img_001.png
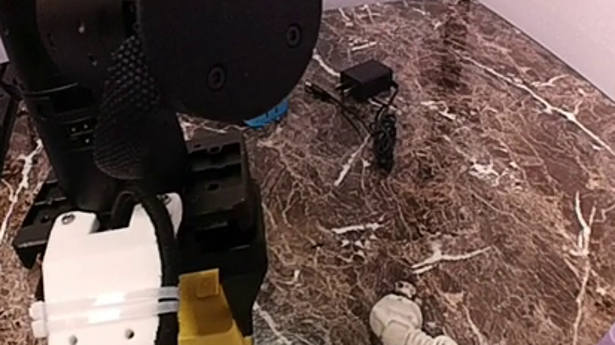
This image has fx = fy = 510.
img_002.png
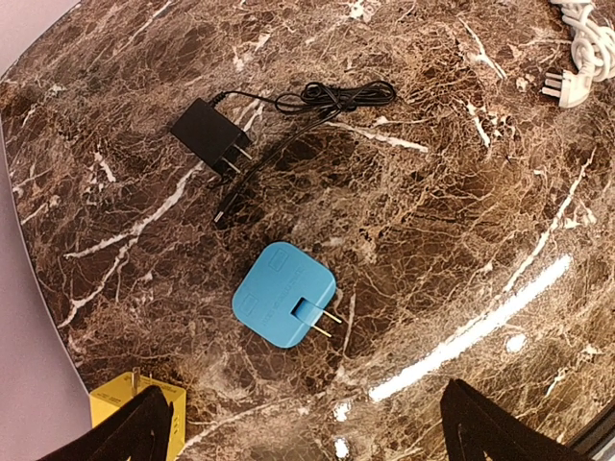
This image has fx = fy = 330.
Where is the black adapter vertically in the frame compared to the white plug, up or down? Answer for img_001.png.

Up.

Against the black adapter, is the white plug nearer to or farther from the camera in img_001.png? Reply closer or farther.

Closer.

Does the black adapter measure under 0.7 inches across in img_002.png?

No.

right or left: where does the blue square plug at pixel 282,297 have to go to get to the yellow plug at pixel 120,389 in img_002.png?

Left.

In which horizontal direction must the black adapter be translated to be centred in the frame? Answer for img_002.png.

Right.

